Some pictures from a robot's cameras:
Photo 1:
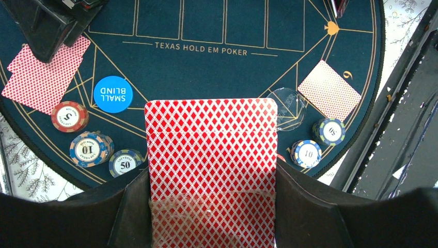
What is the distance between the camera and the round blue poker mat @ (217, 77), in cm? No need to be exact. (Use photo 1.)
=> Looks like 32 cm.
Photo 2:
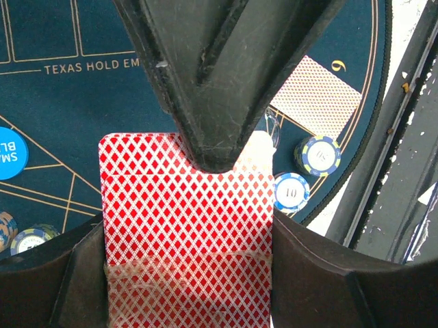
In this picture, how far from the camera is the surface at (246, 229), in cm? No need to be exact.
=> About 11 cm from the camera.
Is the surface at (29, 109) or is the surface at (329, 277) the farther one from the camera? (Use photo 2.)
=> My answer is the surface at (29, 109).
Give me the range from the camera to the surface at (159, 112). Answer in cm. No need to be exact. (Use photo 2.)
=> Its depth is about 29 cm.
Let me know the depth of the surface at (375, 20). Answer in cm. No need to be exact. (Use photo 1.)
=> I'd say 36 cm.
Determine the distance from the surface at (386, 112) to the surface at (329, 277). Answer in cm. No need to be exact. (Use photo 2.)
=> Estimated: 32 cm.
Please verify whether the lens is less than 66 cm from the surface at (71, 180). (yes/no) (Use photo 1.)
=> yes
